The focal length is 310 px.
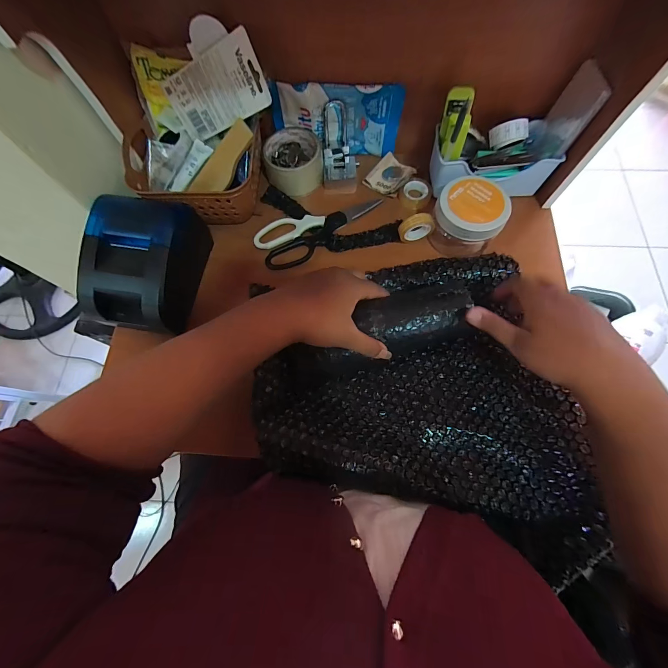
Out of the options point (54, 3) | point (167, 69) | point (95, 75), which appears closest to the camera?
point (54, 3)

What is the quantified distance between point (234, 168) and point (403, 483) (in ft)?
1.451

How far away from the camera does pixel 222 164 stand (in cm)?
42.4

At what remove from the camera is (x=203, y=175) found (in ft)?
1.428

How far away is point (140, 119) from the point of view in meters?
0.416

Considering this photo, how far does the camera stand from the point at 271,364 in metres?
0.358

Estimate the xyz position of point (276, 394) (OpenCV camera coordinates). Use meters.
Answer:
(-0.066, 0.070, 0.358)

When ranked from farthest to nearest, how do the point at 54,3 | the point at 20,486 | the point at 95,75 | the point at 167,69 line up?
the point at 167,69 → the point at 95,75 → the point at 54,3 → the point at 20,486

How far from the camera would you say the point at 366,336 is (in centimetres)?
32.9

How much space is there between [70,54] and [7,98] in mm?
82

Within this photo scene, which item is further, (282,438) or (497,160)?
(497,160)

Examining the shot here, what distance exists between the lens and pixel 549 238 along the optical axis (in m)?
0.437

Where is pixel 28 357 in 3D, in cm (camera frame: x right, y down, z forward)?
(-125.2, 9.7, 127.3)

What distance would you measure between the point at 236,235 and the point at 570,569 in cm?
55.7

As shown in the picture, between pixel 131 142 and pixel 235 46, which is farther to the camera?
pixel 131 142

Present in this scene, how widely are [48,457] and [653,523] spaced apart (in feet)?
1.546

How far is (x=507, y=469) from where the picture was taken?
1.105 ft

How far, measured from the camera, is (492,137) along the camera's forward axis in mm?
417

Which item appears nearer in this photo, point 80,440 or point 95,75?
point 80,440

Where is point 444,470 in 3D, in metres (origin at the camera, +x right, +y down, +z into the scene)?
(0.120, 0.148, 0.337)

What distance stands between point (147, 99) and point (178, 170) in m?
0.088

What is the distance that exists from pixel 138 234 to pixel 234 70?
0.733ft

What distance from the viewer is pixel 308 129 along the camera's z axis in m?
0.459
